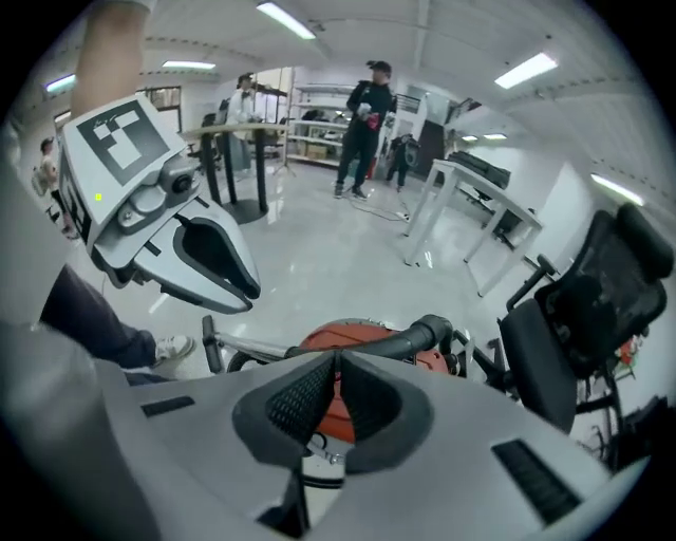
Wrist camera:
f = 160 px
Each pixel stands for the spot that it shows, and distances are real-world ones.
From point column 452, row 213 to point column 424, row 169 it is 3.5 meters.
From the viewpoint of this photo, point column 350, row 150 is 1.7 meters away.
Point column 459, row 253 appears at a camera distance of 1.5 meters.
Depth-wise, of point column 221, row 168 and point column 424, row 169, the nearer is point column 221, row 168.
